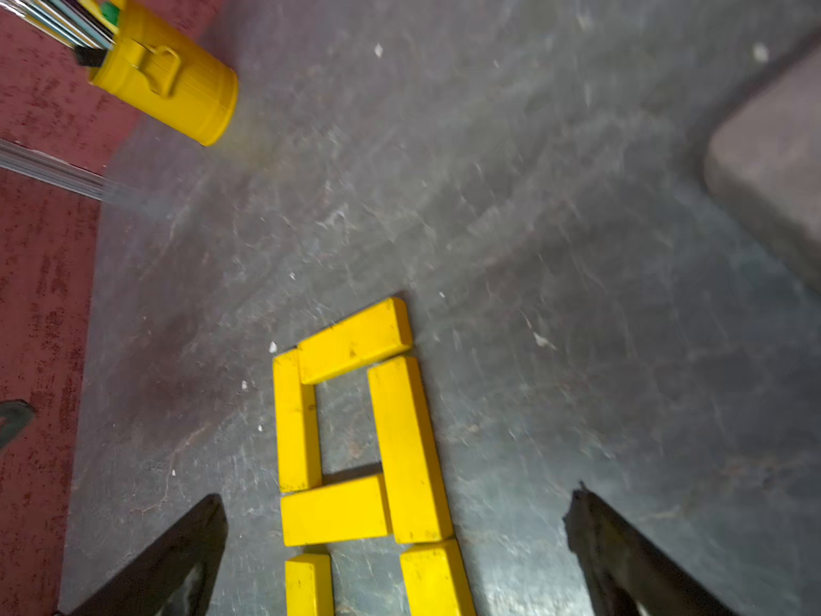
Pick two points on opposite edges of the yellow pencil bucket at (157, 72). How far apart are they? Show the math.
Real size ~ 8.4 cm
Opposite edges: (147, 113), (187, 39)
Apparent size = sqrt((187 - 147)**2 + (113 - 39)**2) = 84 px
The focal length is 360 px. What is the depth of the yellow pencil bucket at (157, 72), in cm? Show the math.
Distance = focal length * real size / apparent size = 360 * 8.4 / 84 = 36.0 cm
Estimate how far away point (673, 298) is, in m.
0.153
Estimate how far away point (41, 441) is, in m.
0.583
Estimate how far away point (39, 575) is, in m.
0.534
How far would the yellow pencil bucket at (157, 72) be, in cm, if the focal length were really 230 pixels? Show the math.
Distance = focal length * real size / apparent size = 230 * 8.4 / 84 = 23.0 cm
